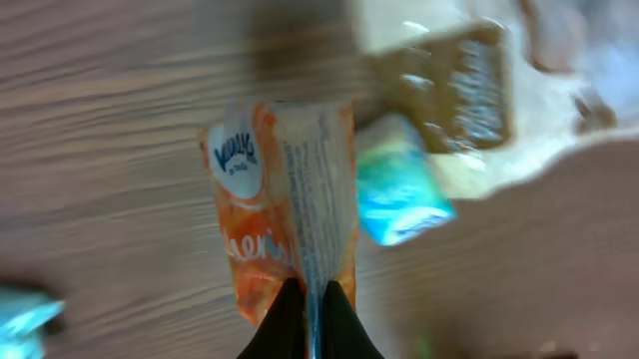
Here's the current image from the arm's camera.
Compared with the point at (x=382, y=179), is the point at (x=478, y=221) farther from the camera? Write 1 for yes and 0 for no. 1
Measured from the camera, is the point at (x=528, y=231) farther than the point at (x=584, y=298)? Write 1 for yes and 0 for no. 0
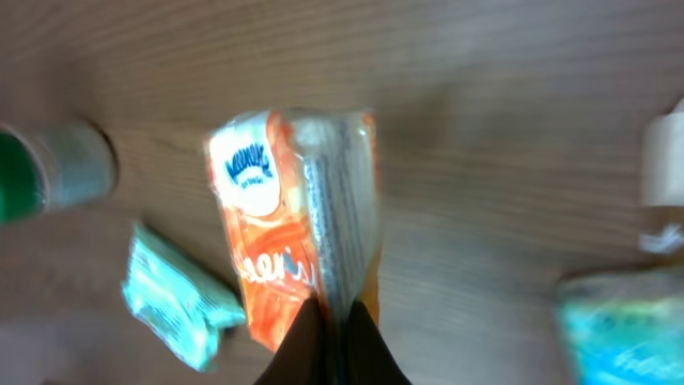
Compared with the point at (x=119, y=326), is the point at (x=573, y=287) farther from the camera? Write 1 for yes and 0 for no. 0
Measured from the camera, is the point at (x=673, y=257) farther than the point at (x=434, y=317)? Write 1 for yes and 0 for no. 0
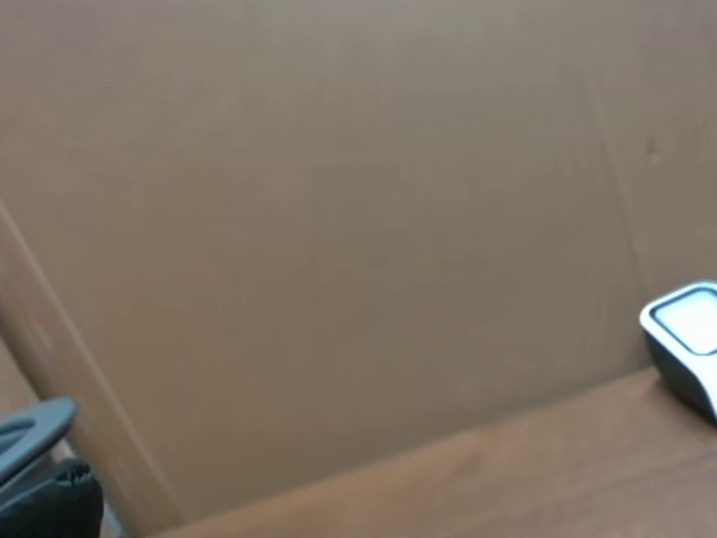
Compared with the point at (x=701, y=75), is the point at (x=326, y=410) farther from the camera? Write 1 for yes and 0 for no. 1
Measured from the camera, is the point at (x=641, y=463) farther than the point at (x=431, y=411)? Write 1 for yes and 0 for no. 0
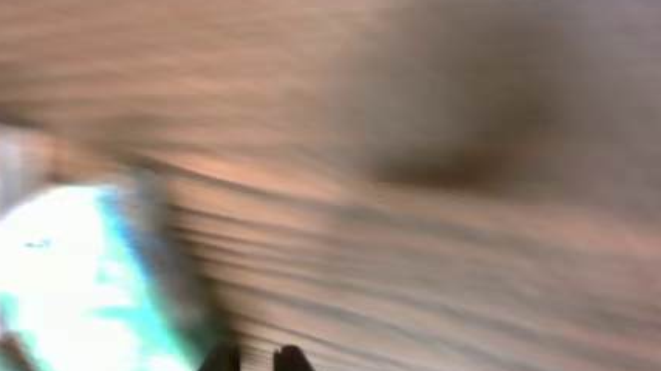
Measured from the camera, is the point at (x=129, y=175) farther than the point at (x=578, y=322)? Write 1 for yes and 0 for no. 1
